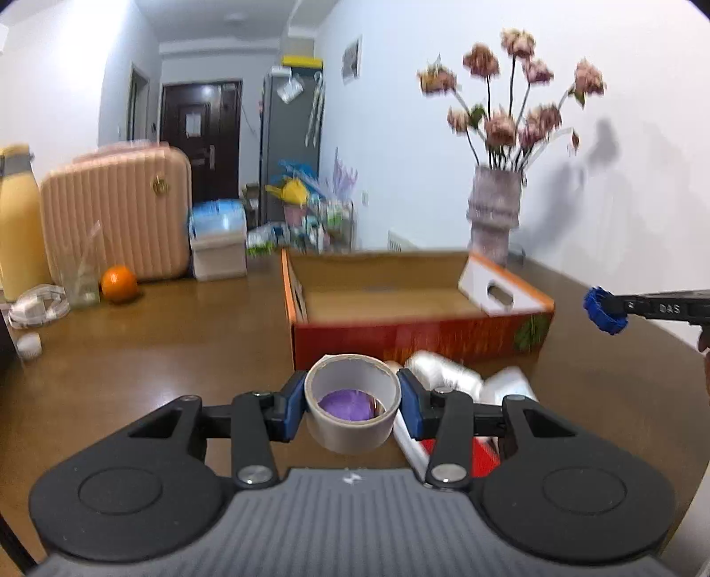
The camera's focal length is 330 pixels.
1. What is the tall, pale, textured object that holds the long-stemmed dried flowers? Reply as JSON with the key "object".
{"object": "vase"}
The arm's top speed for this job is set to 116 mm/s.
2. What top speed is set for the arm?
116 mm/s
3. Are the camera and the open orange cardboard box at 417,342 less than 20 cm apart?
No
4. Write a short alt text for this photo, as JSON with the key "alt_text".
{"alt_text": "A black gripper with blue fingertips in front of a dark table in a bright room, with an open box and dried flowers behind it."}
5. What's the distance to the spot at 500,93 from the camera position? (Unit: cm)
88.1 cm
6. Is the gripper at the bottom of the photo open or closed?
Partly open, around a round object
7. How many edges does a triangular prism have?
A triangular prism has nine edges.
8. What's the z-distance of the pink suitcase at 120,212 from the camera? (Unit: cm)
44.9 cm
9. quick q: the spot at 293,79 farther from cam than the spot at 164,178?
Yes
